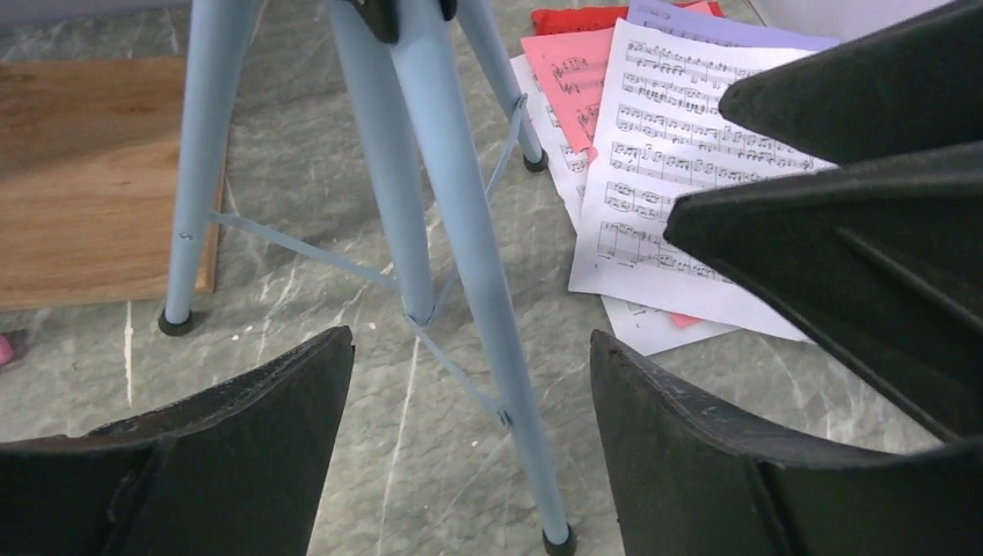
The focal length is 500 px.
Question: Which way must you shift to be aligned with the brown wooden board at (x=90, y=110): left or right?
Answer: Left.

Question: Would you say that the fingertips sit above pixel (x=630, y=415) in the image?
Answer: Yes.

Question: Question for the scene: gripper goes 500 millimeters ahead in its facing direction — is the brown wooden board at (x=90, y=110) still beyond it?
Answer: No.

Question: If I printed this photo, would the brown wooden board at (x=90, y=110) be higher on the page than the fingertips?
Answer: Yes.

